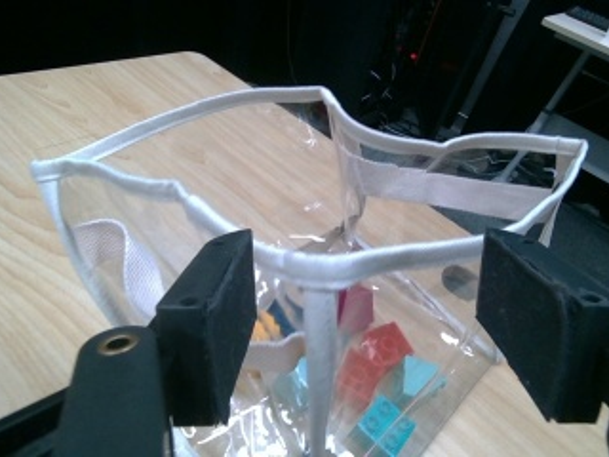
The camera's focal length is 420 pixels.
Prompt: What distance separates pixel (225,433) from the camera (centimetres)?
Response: Its depth is about 27.2 cm.

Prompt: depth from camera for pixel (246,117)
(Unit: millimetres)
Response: About 566 mm.

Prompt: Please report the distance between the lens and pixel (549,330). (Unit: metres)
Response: It's about 0.070 m away.

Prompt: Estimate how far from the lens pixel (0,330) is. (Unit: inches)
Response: Somewhere near 11.5 in.

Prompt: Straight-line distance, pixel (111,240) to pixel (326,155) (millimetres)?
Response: About 348 mm.

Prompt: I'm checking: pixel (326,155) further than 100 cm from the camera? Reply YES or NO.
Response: NO.

